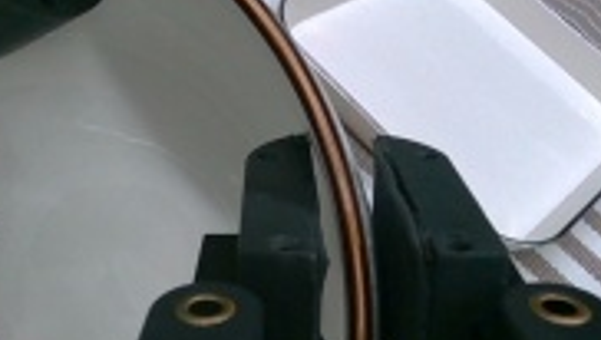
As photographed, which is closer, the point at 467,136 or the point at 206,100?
the point at 206,100

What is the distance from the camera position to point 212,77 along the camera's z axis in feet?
0.35

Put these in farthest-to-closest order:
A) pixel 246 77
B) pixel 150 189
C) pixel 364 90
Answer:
pixel 364 90
pixel 150 189
pixel 246 77

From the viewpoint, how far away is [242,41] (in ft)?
0.31

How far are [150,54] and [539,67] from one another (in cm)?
29.3

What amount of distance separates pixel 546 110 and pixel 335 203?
0.960ft

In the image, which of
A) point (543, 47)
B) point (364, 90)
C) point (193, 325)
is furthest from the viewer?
point (543, 47)

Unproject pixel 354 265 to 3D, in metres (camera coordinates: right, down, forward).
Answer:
(0.006, 0.010, 0.077)

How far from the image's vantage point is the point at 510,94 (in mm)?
344

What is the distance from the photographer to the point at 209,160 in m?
0.12

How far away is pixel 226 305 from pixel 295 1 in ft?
0.86

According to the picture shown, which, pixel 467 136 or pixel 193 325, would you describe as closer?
pixel 193 325

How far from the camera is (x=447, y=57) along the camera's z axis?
0.34 meters

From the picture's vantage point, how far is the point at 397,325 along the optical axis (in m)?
0.08

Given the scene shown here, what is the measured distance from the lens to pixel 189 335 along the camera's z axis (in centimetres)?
6.2

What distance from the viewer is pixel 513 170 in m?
0.31

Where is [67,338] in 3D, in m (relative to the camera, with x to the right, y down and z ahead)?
(-0.044, 0.032, 0.136)

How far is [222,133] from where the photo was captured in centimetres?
11.6

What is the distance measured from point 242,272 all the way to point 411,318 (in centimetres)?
1.8

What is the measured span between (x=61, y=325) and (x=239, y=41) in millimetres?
72

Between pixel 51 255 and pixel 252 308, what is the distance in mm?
85

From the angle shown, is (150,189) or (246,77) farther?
(150,189)

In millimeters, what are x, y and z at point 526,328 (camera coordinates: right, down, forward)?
(20, 14, 64)
